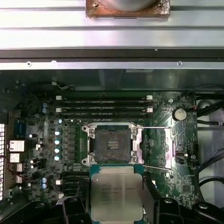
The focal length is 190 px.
Is the cpu cover at (x=167, y=156) less than 40 centimetres out from the lens? Reply YES or NO. YES
Is the green circuit board at (x=162, y=112) less than 20 centimetres out from the lens? Reply YES or NO. NO
Is pixel (x=100, y=171) less than 7.7 centimetres out from the lens? Reply YES or NO. NO
Is pixel (x=77, y=130) less than 70 centimetres out from the lens? Reply YES or NO. YES
Is pixel (x=84, y=75) less than 11 centimetres out from the lens? Reply YES or NO. NO
Is pixel (x=63, y=143) less than 50 centimetres out from the lens? Reply YES or NO. YES
Pixel (x=2, y=123) is how far from the camera? I need it in centimeters. A rough figure will do. Estimated at 27 centimetres.
What's the distance from my viewpoint to pixel (x=73, y=177)? I need it in centimeters. A rough figure will do. 30 centimetres or so.
